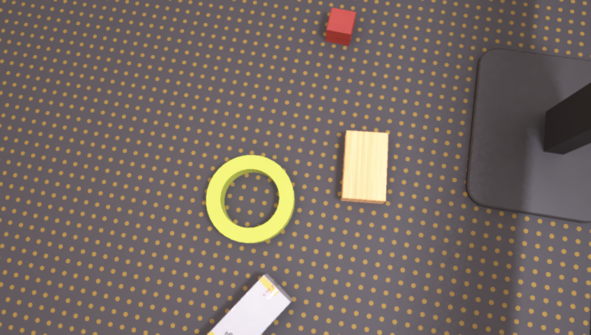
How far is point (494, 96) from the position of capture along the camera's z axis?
0.57 metres

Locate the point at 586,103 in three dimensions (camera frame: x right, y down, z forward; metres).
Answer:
(0.320, -0.070, 0.469)

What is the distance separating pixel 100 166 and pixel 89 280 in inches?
5.97

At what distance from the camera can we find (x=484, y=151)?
553 mm

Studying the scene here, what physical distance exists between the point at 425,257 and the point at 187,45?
0.44 m

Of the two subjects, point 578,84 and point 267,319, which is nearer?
point 267,319

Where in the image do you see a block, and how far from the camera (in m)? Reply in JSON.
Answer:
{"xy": [364, 167], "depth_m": 0.538}

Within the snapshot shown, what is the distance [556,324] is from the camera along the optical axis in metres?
0.51

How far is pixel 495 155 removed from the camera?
1.808 ft

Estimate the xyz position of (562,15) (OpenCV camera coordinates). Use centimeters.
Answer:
(37.4, -21.4, 59.8)

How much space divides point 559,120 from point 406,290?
0.919 feet

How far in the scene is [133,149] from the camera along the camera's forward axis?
1.938ft

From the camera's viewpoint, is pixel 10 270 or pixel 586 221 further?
pixel 10 270

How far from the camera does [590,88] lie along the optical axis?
46.5 cm

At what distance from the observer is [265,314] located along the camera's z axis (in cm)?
49.9

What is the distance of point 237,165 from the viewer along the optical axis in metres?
0.55

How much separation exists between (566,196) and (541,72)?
0.17 m
